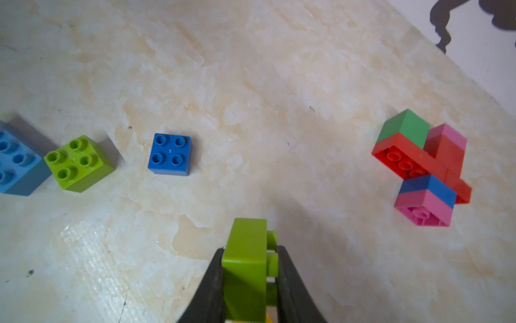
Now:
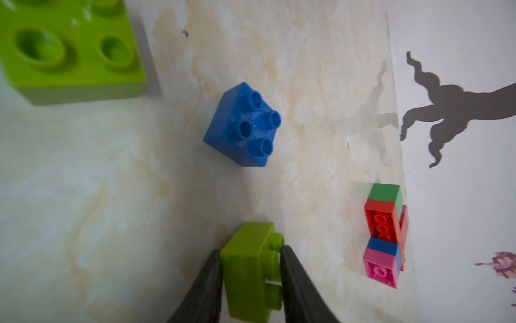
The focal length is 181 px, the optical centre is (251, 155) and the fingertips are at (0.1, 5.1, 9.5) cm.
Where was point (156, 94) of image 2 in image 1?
[123, 164]
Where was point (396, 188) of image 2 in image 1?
[403, 113]
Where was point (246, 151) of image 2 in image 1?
[167, 169]
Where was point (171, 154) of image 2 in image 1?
[138, 188]
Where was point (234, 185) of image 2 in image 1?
[185, 189]
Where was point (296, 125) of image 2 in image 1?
[230, 128]
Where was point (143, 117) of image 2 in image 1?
[120, 177]
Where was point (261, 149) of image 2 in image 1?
[172, 163]
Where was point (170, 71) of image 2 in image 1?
[127, 149]
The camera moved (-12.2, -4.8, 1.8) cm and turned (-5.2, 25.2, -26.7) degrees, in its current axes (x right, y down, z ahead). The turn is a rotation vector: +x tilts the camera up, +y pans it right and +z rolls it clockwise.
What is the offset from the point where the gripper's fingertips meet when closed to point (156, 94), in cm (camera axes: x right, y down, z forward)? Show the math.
In image 1: (123, 164)
Lens distortion: small
With the camera's turn undone = (123, 164) rotated by (5.2, -25.2, 26.7) degrees = (-45, 24)
Shift in x = -45 − 156 = -201 px
Pixels from centre = -45 − 251 = -296 px
Depth = (focal length × move right − pixels from centre × move ahead) / shift = (181 × (-12.2) − (-296) × 1.8) / (-201) = (-2208.2 − (-532.8)) / (-201) = -1675.4 / (-201) = 8.3 cm
Right of the camera ≈ -4.4 cm
Down from the camera ≈ -2.6 cm
From the fingertips = (right, down, depth) − fingertips = (-4.4, -2.6, 8.3) − (0.1, 5.1, 9.5) = (-4.5, -7.7, -1.2) cm
Between the fingers? no
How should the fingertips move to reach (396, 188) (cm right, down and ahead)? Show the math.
In image 1: (403, 113)
Lens distortion: small
With the camera's turn undone = (403, 113) rotated by (5.2, -25.2, 26.7) degrees = (307, 149)
Shift in x = 307 − 396 = -89 px
Pixels from centre = 307 − 251 = 56 px
Depth = (focal length × move right − pixels from centre × move ahead) / shift = (181 × (-12.2) − 56 × 1.8) / (-89) = (-2208.2 − 100.8) / (-89) = -2309 / (-89) = 25.9 cm
Right of the camera ≈ 20.8 cm
Down from the camera ≈ 4.4 cm
From the fingertips = (right, down, depth) − fingertips = (20.8, 4.4, 25.9) − (0.1, 5.1, 9.5) = (20.7, -0.7, 16.4) cm
Between the fingers? no
